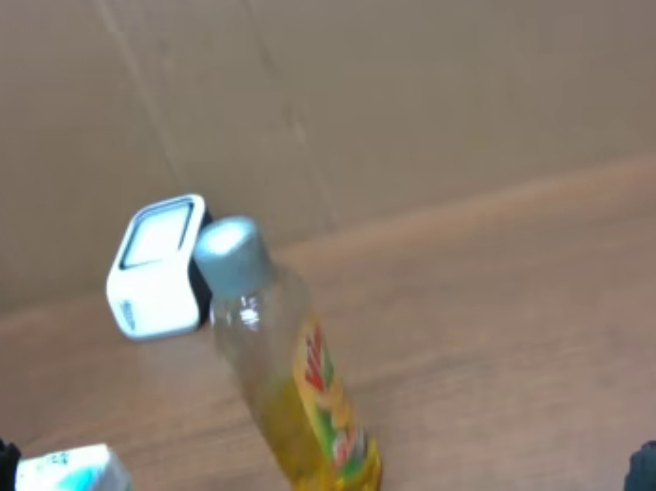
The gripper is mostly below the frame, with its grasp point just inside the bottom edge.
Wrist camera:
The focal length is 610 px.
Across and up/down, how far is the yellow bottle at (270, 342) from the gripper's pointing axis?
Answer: 3.1cm to the left, 8.4cm down
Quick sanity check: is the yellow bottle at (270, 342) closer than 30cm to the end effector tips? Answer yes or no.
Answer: yes
